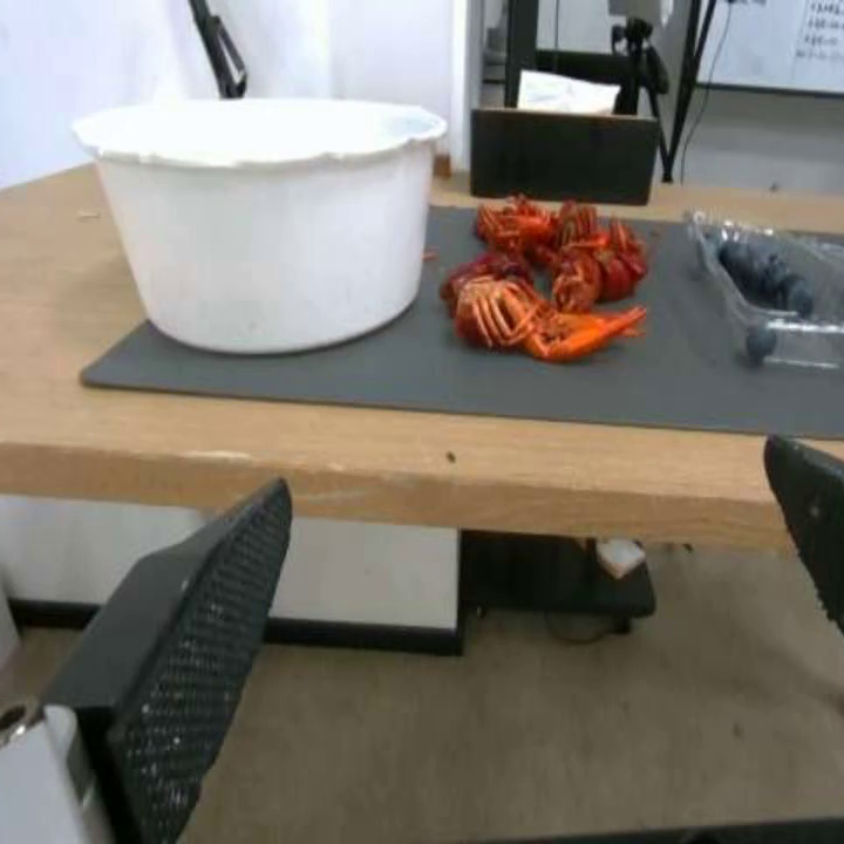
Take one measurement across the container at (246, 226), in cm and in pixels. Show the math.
Real span ≈ 18.5 cm
Endpoints: (117, 226), (424, 226)
Apparent span = 424 - 117 = 307 px
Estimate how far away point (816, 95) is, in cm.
231.8
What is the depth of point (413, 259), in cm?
39.0
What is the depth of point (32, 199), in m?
0.592
